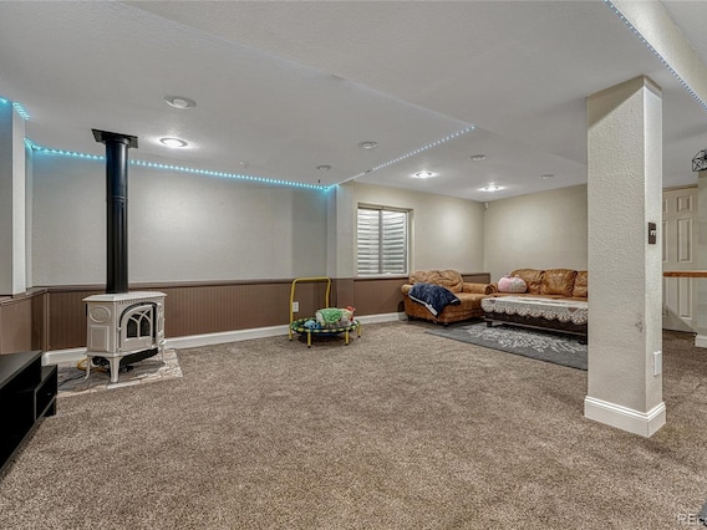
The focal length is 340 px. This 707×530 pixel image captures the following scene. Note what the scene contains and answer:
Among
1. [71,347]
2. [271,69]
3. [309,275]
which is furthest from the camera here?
[309,275]

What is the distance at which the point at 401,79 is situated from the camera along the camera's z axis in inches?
85.4

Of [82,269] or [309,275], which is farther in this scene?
[309,275]

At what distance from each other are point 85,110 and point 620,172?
403 cm

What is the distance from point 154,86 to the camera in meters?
2.48

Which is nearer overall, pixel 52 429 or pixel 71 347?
pixel 52 429

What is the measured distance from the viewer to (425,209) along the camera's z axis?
6.76m

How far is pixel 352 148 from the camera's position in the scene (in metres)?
3.82

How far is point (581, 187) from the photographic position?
19.6ft

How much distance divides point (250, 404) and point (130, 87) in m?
2.49

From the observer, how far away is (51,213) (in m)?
3.94

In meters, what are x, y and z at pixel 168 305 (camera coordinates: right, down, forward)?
(-2.38, 0.52, 4.46)

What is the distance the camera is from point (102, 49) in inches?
80.6

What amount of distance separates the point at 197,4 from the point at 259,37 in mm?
312

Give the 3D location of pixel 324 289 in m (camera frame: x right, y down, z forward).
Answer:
(-0.48, 0.40, 5.69)

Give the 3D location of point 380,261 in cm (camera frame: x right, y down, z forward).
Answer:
(51, -6, 649)

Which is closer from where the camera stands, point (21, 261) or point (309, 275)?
point (21, 261)

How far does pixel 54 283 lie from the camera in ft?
13.0

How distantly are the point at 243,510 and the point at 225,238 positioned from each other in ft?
13.1

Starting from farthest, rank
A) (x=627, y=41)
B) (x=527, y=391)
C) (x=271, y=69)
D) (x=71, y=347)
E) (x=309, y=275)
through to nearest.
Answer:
(x=309, y=275), (x=71, y=347), (x=527, y=391), (x=271, y=69), (x=627, y=41)

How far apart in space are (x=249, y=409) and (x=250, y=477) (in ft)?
2.79

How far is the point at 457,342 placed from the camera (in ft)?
14.9

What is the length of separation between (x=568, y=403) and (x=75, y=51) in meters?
4.03
